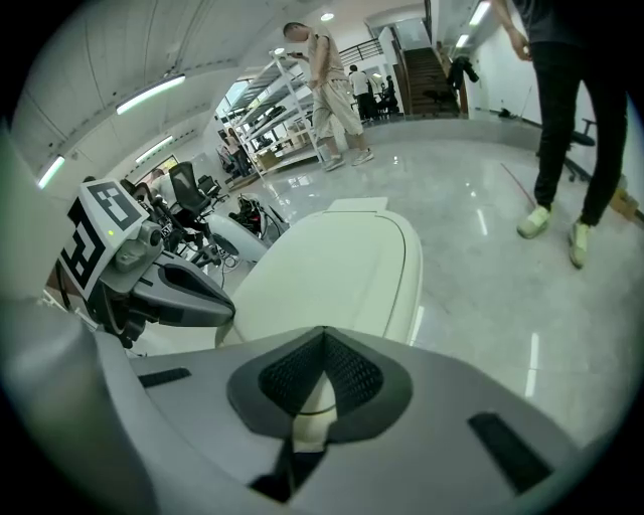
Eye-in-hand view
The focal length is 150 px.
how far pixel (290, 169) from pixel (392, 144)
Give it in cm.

207.1 centimetres

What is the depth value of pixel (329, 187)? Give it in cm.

139.4 centimetres

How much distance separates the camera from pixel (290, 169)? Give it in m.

2.961 metres

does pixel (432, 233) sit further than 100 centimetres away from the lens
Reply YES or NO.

NO

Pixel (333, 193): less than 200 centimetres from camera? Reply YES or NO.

YES

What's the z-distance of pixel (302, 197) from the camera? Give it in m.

1.466 metres

